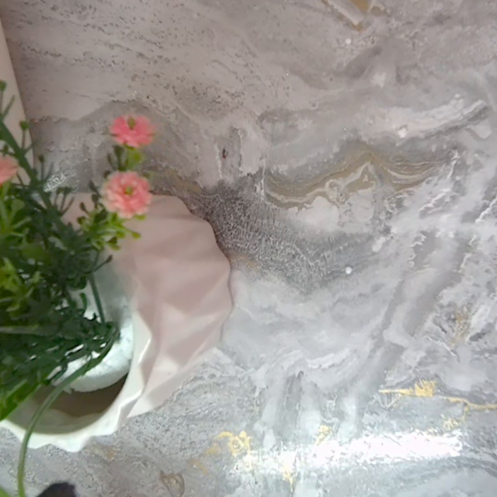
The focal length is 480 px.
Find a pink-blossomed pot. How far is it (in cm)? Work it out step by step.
Position in the image: (166, 277)
Edge pixels: (104, 434), (197, 217)
Apparent size = √((197 - 104)² + (434 - 217)²) = 236 px
Actual size ≈ 9.2 cm
Distance = focal length · actual size / apparent size = 480 · 9.2 / 236 = 18.7 cm
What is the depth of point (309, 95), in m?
0.220
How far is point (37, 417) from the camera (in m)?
0.177
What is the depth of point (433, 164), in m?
0.211
